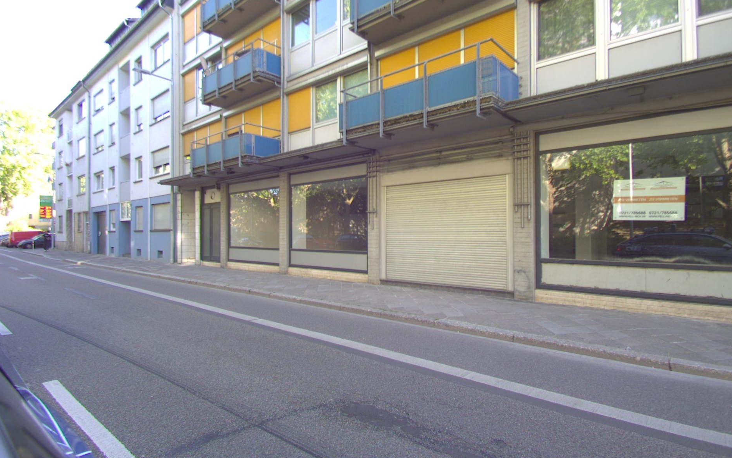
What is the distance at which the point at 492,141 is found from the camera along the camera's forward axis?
8.36 m

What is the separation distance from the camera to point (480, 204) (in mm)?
8694

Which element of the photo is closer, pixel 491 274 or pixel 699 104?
pixel 699 104

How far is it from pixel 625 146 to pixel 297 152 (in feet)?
25.9

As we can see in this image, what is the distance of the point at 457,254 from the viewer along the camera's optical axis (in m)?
9.04

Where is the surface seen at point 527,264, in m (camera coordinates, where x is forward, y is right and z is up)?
(7.87, 3.24, -0.70)

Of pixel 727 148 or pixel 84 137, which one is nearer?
pixel 727 148

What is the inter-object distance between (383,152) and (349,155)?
4.23ft

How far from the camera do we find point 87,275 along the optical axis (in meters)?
15.8

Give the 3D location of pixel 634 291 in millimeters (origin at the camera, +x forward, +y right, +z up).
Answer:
(6826, 4656, -1045)

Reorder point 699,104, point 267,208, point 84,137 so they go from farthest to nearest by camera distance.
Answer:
point 84,137 > point 267,208 > point 699,104

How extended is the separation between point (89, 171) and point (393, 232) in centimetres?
2895

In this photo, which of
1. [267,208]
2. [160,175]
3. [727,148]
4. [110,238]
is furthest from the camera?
[110,238]

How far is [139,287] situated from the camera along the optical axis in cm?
1171

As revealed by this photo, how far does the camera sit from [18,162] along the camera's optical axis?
6974cm

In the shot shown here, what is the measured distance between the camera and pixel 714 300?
20.2 ft

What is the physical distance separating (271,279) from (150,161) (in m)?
13.5

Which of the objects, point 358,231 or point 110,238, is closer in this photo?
point 358,231

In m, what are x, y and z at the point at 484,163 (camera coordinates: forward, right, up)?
(8.62, 2.63, 1.40)

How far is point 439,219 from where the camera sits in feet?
30.6

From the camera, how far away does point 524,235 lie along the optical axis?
7.94 metres

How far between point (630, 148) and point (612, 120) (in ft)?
2.64

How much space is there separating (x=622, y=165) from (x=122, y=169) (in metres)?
26.6
